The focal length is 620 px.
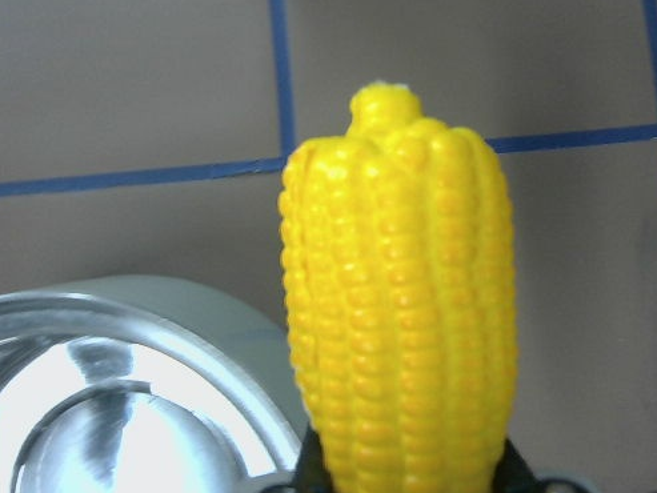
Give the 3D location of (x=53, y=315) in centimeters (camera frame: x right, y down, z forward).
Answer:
(-11.0, 2.7, 25.4)

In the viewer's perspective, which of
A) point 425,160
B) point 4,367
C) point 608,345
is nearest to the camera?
point 425,160

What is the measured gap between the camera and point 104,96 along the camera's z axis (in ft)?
1.29

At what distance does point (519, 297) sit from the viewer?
378 millimetres

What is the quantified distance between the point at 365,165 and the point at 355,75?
0.914 feet

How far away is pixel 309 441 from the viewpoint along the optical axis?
5.48 inches

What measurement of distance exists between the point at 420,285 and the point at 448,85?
289 millimetres

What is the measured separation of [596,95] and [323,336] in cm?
32.1

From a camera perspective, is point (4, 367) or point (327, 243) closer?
point (327, 243)

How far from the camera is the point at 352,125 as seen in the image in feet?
0.44

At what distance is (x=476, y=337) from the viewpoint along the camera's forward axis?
0.12m

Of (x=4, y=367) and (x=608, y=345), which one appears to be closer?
(x=4, y=367)

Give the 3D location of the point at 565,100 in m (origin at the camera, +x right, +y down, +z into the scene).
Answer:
(0.148, -0.091, 0.377)

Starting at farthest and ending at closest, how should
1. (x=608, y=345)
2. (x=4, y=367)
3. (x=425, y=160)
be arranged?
(x=608, y=345)
(x=4, y=367)
(x=425, y=160)

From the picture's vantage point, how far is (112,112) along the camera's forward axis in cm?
39.2

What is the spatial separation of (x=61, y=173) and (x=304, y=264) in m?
0.31

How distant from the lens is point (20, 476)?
1.044ft

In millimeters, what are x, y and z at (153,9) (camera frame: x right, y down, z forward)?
(-111, -150, 391)

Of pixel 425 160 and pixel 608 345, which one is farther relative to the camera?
pixel 608 345

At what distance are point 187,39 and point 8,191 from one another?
5.79 inches

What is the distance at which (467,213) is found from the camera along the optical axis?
121 mm

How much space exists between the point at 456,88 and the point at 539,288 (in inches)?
5.28

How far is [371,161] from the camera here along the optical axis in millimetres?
121
